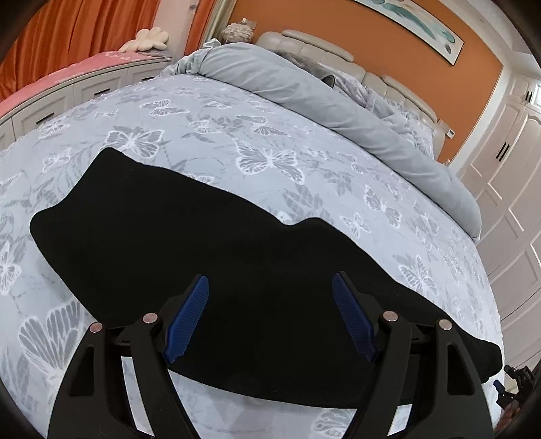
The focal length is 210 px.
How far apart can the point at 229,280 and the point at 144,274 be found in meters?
0.080

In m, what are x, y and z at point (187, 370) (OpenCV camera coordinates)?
(-0.067, 0.125, 0.128)

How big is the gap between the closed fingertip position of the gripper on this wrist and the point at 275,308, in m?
0.065

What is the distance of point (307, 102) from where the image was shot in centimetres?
73.9

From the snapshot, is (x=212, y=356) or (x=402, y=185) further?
(x=402, y=185)

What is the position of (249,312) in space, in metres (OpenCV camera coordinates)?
(-0.018, 0.081, 0.169)

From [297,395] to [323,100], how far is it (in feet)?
2.962

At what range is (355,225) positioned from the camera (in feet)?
1.188

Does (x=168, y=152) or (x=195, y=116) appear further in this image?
(x=195, y=116)

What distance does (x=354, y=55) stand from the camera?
4.151ft

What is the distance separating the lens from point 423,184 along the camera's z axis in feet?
2.344

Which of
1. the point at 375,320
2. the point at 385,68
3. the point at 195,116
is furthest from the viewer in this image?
the point at 385,68

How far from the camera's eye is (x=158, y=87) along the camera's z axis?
21.03 inches

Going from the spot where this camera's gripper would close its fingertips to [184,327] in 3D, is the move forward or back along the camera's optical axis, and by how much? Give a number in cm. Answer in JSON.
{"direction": "back", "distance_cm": 5.4}

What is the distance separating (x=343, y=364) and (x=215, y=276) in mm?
148

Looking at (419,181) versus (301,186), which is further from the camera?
(419,181)

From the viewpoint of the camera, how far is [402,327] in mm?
59

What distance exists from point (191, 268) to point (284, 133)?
47.6cm

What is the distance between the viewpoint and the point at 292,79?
745 mm

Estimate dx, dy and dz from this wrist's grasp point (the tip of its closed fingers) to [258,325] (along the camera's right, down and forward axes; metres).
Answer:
(-0.010, 0.056, 0.033)

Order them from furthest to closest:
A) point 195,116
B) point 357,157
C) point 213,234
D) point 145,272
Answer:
point 357,157 > point 195,116 > point 213,234 > point 145,272

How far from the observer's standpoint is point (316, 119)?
75.4cm

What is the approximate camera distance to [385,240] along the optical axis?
36.5 centimetres

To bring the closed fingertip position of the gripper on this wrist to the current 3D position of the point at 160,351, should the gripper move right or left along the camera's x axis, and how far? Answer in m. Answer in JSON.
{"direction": "left", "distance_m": 0.038}

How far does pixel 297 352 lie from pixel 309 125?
718 mm

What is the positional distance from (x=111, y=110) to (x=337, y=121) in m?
0.780

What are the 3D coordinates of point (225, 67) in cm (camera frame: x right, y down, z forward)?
(-19.5, -67.4, 72.8)
